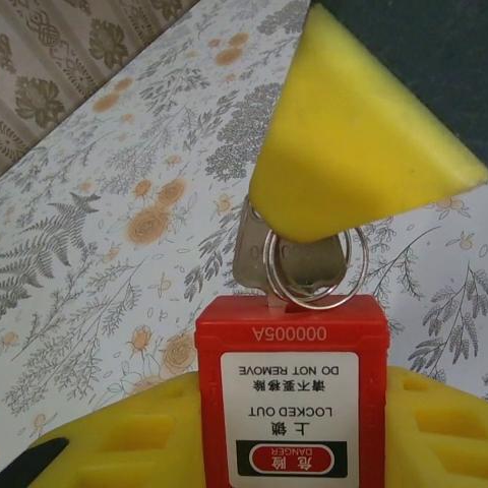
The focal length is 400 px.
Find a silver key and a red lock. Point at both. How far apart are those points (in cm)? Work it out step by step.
Silver key: pixel (314, 266), depth ~ 8.5 cm
Red lock: pixel (294, 380), depth ~ 7.6 cm
Offset across the image ~ 2.2 cm
Depth offset = 8.5 - 7.6 = 0.9 cm
Straight-line distance = sqrt(offset across the image**2 + depth offset**2) = sqrt(2.2**2 + 0.9**2) = 2.4 cm
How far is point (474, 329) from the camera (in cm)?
24.9
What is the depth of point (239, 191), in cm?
37.5
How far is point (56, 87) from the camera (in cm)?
56.5
